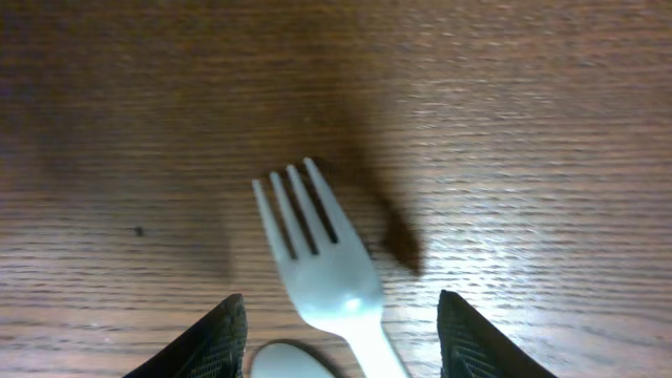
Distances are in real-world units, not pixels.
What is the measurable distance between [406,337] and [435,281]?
0.076 ft

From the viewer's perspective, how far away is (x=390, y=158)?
3.75 inches

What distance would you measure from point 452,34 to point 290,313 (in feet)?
0.31

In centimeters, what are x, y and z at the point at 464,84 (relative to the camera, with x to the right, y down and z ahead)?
(3.5, -2.7, 8.9)

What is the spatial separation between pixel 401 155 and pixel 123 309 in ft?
0.33

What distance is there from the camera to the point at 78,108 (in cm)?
9.0

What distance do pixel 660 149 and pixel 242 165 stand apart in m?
0.12

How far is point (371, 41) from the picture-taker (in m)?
0.09

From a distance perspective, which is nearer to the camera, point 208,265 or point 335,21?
point 335,21

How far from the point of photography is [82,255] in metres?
0.10

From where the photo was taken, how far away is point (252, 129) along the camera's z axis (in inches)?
3.64

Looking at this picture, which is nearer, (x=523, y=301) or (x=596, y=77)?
(x=596, y=77)

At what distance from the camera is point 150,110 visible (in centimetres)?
9.1

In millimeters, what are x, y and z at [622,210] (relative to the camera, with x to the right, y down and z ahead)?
(86, 7, 100)

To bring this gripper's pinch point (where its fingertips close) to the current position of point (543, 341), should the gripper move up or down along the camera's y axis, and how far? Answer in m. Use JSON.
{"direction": "down", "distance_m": 0.018}

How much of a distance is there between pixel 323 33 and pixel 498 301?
9.8cm

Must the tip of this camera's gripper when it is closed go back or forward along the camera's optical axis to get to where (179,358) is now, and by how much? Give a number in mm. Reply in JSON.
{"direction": "back", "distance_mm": 33}

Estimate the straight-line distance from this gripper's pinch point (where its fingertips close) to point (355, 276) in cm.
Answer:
1.2

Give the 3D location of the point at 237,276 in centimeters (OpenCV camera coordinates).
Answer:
(-3.0, 2.8, 10.7)

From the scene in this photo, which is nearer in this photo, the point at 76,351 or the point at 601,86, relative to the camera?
the point at 601,86

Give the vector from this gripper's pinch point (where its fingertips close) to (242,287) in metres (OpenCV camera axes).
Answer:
(-0.029, -0.003, 0.013)

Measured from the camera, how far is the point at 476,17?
0.08m

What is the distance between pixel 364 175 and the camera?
0.317ft

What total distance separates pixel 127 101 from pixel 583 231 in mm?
136

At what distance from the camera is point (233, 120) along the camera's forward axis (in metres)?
0.09
